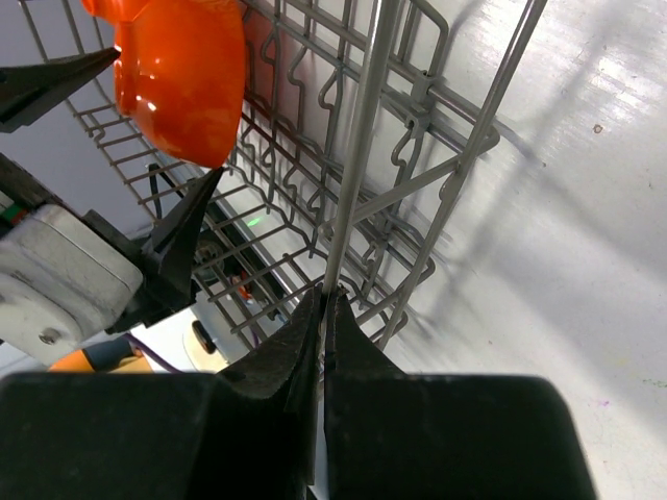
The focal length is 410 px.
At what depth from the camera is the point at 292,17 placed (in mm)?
230

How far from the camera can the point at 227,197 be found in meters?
0.441

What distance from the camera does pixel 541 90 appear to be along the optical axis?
0.145m

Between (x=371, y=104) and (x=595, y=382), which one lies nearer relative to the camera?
(x=371, y=104)

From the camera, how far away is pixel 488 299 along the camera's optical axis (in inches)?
8.29

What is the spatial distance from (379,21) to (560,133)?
0.106 metres

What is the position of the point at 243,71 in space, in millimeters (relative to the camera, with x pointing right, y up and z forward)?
(-56, 100, 232)

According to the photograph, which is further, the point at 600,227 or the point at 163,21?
the point at 163,21

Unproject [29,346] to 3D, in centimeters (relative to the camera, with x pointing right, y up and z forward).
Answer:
(-10.8, -3.4, 14.0)

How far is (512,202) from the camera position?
0.174m

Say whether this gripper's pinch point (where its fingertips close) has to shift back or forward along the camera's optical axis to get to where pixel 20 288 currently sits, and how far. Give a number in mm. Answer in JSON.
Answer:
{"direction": "back", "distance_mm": 21}

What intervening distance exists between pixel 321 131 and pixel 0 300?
0.183 meters

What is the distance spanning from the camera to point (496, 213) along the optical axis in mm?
183

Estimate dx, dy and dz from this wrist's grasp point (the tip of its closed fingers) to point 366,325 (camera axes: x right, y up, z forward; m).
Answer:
(0.025, -0.043, 0.177)

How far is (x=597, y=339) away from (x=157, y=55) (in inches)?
10.35

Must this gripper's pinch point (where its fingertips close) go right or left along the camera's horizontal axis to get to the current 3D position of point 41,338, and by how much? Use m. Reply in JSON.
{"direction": "left", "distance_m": 0.097}

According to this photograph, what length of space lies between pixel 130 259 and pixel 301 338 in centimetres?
17.2

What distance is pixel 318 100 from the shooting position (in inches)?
9.50

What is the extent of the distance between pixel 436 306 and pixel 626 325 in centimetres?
10.4

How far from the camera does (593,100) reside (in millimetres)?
133

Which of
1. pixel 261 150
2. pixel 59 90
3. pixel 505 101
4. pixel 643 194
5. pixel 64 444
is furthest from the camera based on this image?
pixel 261 150

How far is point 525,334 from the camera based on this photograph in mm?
201

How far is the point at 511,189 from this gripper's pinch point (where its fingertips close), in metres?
0.091

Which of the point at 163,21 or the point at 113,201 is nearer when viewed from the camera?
the point at 163,21

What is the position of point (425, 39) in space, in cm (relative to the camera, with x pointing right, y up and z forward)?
(3.5, 8.8, 17.1)

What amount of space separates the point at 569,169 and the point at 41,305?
0.619 feet

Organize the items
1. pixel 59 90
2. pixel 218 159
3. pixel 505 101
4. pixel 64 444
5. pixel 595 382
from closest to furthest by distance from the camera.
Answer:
1. pixel 64 444
2. pixel 505 101
3. pixel 595 382
4. pixel 59 90
5. pixel 218 159
